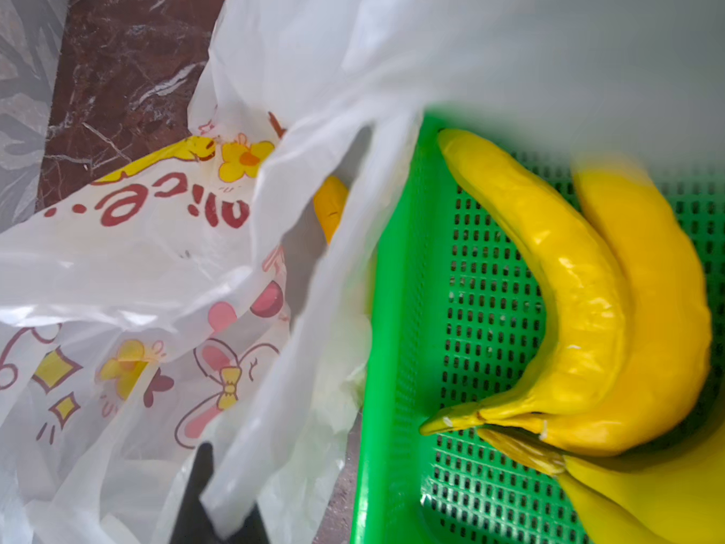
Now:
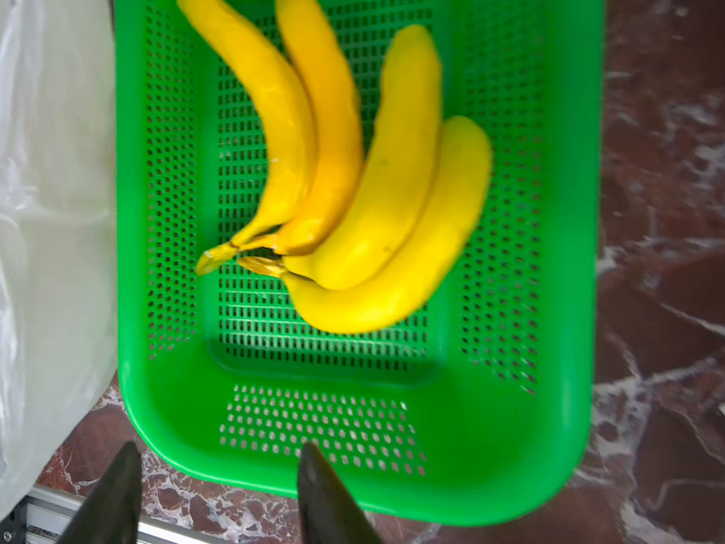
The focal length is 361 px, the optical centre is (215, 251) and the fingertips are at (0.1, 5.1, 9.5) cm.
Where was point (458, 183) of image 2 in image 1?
out of view
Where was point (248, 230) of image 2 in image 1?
[510, 408]
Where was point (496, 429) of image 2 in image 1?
out of view
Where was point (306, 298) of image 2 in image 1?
[609, 528]
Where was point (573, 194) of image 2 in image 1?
out of view
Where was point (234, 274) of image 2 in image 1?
[461, 436]
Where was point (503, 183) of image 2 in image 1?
out of view
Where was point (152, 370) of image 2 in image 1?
out of view
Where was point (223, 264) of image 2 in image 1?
[457, 430]
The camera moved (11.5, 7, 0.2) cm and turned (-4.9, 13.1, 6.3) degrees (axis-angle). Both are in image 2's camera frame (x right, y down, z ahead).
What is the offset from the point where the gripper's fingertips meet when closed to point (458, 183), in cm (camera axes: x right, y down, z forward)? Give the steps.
In image 1: out of view, so can't triangulate
Estimated depth ≈ 19.8 cm
Right of the camera ≈ 13.4 cm
Down from the camera ≈ -3.5 cm
From the fingertips = (right, down, depth) - fingertips = (13.4, -3.5, 19.8) - (0.1, 5.1, 9.5) = (13.3, -8.6, 10.3) cm
Between the fingers? no
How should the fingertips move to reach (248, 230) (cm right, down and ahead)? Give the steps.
In image 1: (510, 408)
Lens distortion: small
Without the rotation = (510, 408) rotated by (4.9, -13.1, -6.3) degrees = (398, 330)
Disparity in x = 398 - 248 = 150 px
Pixels from centre = 398 - 215 = 183 px
Depth = (focal length * move right - pixels from centre * move ahead) / disparity = (361 * 11.5 - 183 * 0.2) / 150 = (4151.5 - 36.6) / 150 = 4114.9 / 150 = 27.4 cm
Right of the camera = (x - centre x) * depth / focal length = (248 - 215) * 27.4 / 361 = 2.5 cm
Down from the camera = (y - centre y) * depth / focal length = (230 - 251) * 27.4 / 361 = -1.6 cm
From the fingertips = (right, down, depth) - fingertips = (2.5, -1.6, 27.4) - (0.1, 5.1, 9.5) = (2.4, -6.7, 17.9) cm
Between the fingers? no
